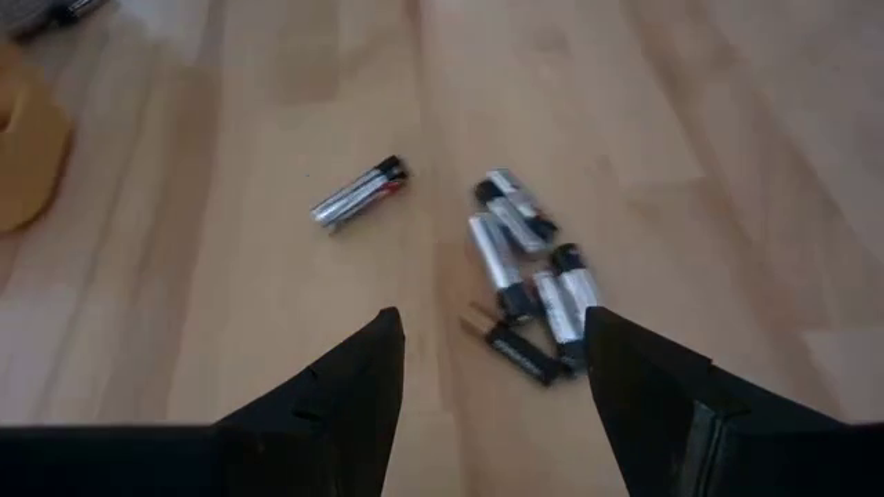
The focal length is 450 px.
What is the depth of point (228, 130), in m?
0.244
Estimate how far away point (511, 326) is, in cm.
17.9
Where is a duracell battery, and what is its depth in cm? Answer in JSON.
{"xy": [507, 344], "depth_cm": 17.2}
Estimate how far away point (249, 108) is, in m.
0.252
